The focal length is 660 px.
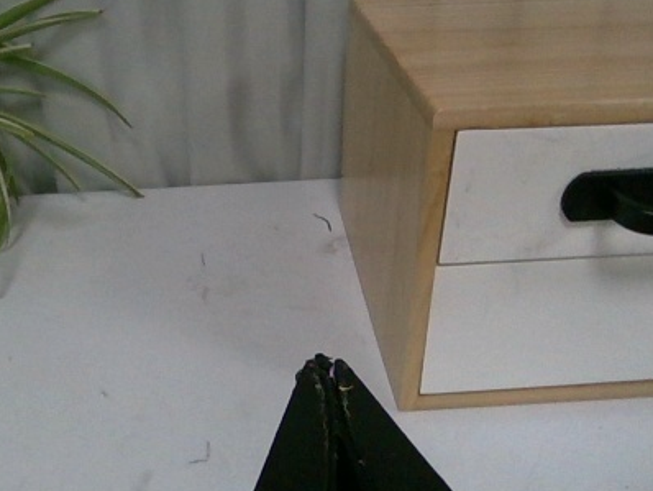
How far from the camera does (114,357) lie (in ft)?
1.537

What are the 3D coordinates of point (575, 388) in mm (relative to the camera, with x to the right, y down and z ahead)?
(157, 90, 440)

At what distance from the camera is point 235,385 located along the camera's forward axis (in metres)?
0.451

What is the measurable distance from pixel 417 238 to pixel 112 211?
0.382 metres

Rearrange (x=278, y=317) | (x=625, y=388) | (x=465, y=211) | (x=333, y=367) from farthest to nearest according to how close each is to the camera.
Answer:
1. (x=278, y=317)
2. (x=625, y=388)
3. (x=465, y=211)
4. (x=333, y=367)

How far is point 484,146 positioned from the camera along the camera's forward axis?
33.0cm

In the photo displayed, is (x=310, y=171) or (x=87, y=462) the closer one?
(x=87, y=462)

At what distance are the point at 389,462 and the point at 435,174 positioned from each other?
269 millimetres

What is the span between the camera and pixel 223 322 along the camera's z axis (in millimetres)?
505

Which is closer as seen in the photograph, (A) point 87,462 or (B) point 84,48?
(A) point 87,462

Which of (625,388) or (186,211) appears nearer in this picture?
(625,388)

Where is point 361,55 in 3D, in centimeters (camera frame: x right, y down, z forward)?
(2.6, -14.1, 48.7)

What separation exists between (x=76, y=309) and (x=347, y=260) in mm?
232

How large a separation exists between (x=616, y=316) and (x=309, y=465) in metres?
0.373

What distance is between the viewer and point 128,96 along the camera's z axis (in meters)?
0.616

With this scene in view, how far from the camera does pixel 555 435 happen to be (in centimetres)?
42.5

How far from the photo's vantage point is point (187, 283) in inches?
21.45

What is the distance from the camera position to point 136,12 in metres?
0.572

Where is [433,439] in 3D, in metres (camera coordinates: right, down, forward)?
(0.065, 0.119, 0.418)

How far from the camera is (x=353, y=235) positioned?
56.6 cm

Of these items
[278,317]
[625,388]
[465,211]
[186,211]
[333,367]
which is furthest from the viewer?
[186,211]

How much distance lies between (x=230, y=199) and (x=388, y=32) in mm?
286

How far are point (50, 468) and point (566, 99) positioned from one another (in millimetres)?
355
